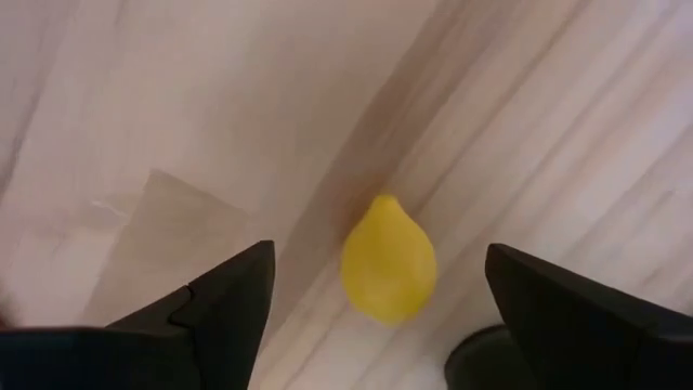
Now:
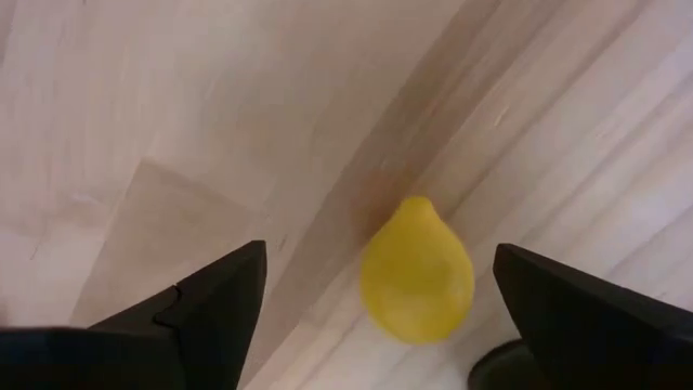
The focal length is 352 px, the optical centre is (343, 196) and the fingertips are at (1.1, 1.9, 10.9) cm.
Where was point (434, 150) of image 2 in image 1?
[401, 155]
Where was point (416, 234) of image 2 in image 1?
[387, 228]
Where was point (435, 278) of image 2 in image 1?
[404, 263]
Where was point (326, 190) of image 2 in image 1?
[309, 194]
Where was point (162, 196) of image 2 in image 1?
[171, 202]
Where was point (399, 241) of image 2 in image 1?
[373, 235]
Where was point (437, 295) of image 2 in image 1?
[408, 278]
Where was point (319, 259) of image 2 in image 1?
[305, 257]
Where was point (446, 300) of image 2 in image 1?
[416, 282]
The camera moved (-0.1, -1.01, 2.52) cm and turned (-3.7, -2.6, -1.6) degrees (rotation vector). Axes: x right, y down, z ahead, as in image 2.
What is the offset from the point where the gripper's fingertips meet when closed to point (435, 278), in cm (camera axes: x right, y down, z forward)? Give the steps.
In image 1: (404, 263)
Lens distortion: small
Without the rotation = (404, 263) rotated by (3.7, 2.6, 1.6) degrees = (418, 242)
Parallax in y = 242 − 278 = -36 px
Pixels from centre = 242 − 196 = 46 px
Depth = (focal length × move down − pixels from centre × move ahead) ÷ parallax = (352 × (-1.01) − 46 × 2.52) ÷ (-36) = (-355.52 − 115.92) ÷ (-36) = -471.44 ÷ (-36) = 13.1 cm
Right of the camera = (x − centre x) × depth ÷ focal length = (435 − 343) × 13.1 ÷ 352 = 3.4 cm
Down from the camera = (y − centre y) × depth ÷ focal length = (278 − 196) × 13.1 ÷ 352 = 3.1 cm
Offset = (right, down, depth) − fingertips = (3.4, 3.1, 13.1) − (1.1, 1.9, 10.9) = (2.3, 1.2, 2.2) cm
Between the fingers? no
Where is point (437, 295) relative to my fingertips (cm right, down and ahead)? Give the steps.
In image 1: (408, 278)
Lens distortion: small
Without the rotation = (408, 278) rotated by (3.7, 2.6, 1.6) degrees = (422, 257)
Parallax in y = 257 − 295 = -38 px
Pixels from centre = 257 − 196 = 61 px
Depth = (focal length × move down − pixels from centre × move ahead) ÷ parallax = (352 × (-1.01) − 61 × 2.52) ÷ (-38) = (-355.52 − 153.72) ÷ (-38) = -509.24 ÷ (-38) = 13.4 cm
Right of the camera = (x − centre x) × depth ÷ focal length = (437 − 343) × 13.4 ÷ 352 = 3.6 cm
Down from the camera = (y − centre y) × depth ÷ focal length = (295 − 196) × 13.4 ÷ 352 = 3.8 cm
Offset = (right, down, depth) − fingertips = (3.6, 3.8, 13.4) − (1.1, 1.9, 10.9) = (2.5, 1.9, 2.5) cm
Between the fingers? no
